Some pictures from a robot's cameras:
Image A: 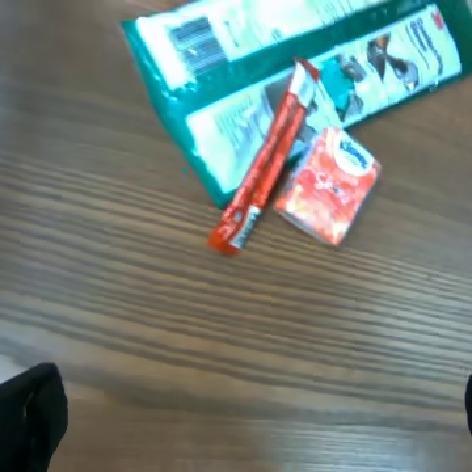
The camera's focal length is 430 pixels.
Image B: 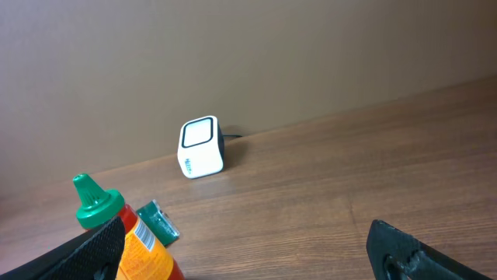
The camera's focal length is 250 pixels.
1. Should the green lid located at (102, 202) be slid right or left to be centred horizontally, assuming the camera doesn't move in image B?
right
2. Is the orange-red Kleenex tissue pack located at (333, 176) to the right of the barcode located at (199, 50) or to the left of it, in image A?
right
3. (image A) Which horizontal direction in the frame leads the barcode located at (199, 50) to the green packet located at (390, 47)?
right
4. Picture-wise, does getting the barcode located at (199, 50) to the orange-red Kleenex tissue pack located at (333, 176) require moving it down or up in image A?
down
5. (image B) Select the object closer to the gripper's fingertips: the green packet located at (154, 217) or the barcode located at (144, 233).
barcode
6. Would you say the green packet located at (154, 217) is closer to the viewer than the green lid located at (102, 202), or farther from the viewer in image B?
farther
